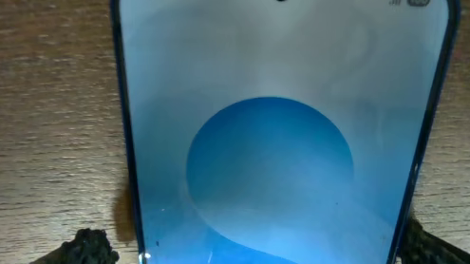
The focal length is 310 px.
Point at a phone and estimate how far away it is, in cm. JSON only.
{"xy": [282, 61], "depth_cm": 7.3}
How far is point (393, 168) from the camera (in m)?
0.08
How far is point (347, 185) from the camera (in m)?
0.09
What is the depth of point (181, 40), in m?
0.07
